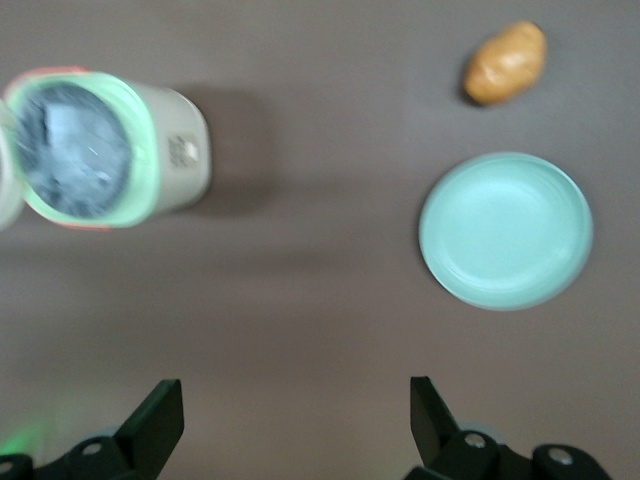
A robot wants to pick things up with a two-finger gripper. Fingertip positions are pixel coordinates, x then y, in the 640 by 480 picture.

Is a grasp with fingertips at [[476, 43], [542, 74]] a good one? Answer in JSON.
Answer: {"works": true}

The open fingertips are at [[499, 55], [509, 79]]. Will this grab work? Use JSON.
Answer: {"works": false, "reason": "too_narrow"}

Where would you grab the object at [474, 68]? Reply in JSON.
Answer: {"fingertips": [[484, 34], [520, 103]]}

